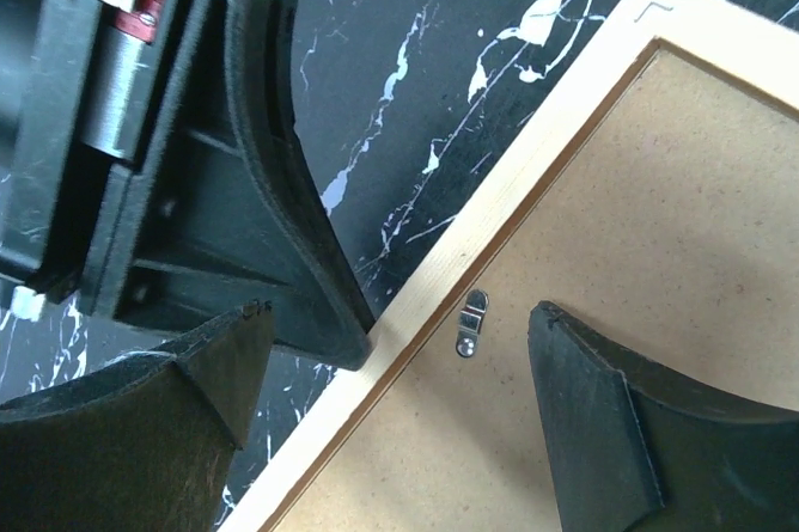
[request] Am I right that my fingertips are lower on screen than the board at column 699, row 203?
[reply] Yes.
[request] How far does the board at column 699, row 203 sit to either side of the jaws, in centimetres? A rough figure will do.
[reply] The TCP must translate sideways to align with the board at column 699, row 203, by 8 cm right.
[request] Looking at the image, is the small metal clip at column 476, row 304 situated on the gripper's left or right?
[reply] The lateral correction needed for the small metal clip at column 476, row 304 is to the right.
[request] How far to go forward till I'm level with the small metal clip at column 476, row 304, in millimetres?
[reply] The approach depth from the fingertips to the small metal clip at column 476, row 304 is about 13 mm.
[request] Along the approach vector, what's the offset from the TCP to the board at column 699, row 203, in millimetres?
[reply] Projected onto the approach axis, the distance from the fingertips to the board at column 699, row 203 comes to 15 mm.
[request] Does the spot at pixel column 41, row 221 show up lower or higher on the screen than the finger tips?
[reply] The spot at pixel column 41, row 221 is higher in the 2D image.
